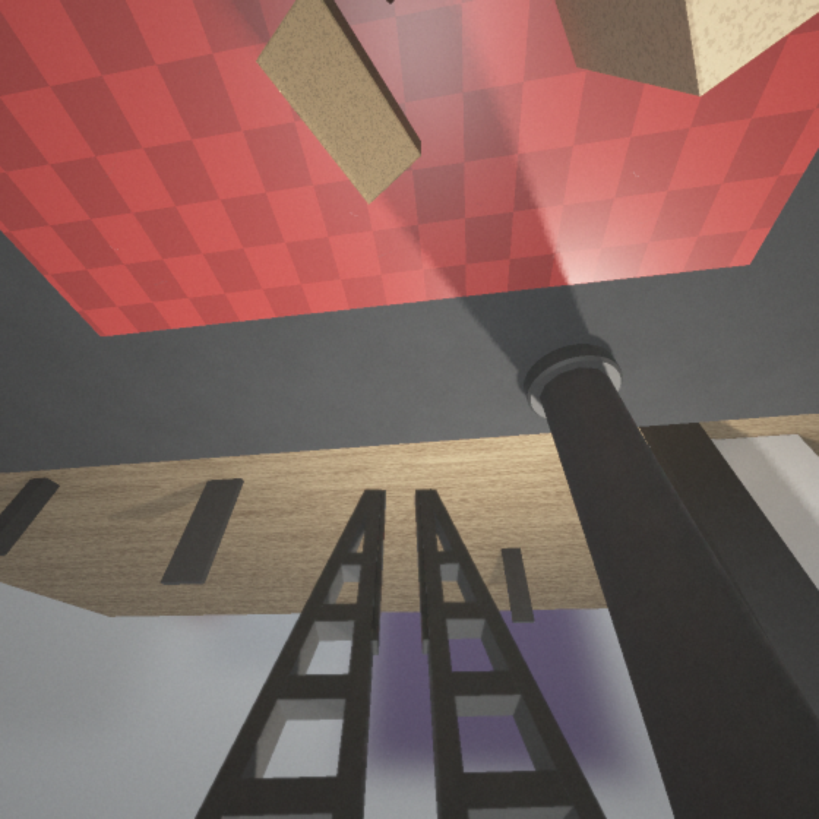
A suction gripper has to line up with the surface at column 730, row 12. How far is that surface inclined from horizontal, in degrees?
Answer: 0
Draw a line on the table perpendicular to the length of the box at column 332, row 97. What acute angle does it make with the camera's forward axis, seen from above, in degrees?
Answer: 52
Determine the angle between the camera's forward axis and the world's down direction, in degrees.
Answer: 47
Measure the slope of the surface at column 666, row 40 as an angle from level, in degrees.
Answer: 90
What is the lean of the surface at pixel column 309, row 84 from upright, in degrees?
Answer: 90
